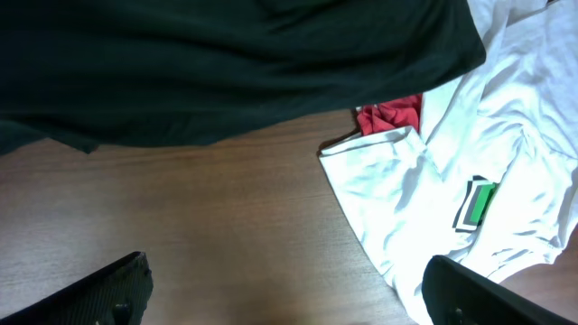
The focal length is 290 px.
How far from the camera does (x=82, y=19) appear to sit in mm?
302

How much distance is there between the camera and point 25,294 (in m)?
0.38

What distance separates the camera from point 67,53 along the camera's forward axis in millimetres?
307

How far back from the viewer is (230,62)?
0.32 meters

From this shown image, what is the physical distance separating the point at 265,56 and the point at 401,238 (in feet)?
0.89

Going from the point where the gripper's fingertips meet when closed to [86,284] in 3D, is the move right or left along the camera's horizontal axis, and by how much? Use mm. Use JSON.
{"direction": "left", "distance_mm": 47}

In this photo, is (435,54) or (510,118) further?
(510,118)

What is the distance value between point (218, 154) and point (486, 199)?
33.7 cm

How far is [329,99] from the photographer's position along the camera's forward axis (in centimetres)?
32.9

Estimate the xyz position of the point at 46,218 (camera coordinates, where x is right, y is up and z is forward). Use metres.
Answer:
(-0.296, -0.071, 0.358)

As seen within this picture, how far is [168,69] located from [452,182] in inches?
13.80

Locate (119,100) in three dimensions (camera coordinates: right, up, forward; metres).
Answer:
(-0.184, 0.067, 0.321)

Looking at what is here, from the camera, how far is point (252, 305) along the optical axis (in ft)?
1.32

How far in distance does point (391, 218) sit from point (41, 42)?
431mm

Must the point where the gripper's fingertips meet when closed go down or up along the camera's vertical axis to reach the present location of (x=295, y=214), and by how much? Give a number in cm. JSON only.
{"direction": "down", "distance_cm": 3.2}

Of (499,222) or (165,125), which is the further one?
(499,222)

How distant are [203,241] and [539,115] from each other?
43.5 cm

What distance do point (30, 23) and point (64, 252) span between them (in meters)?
0.27

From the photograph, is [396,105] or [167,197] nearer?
[396,105]

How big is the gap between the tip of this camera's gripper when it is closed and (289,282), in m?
0.33

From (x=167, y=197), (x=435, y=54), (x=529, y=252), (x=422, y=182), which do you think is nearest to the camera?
(x=435, y=54)

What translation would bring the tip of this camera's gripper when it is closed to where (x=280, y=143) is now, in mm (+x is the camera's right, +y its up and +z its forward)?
(-7, 56, 256)

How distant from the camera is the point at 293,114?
1.104 ft

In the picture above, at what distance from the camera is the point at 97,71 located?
0.32 meters

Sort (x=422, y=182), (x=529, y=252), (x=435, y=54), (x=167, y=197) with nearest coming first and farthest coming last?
(x=435, y=54) < (x=422, y=182) < (x=167, y=197) < (x=529, y=252)

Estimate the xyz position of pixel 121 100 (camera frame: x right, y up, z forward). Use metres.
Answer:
(-0.182, 0.067, 0.321)

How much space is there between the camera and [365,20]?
1.001ft
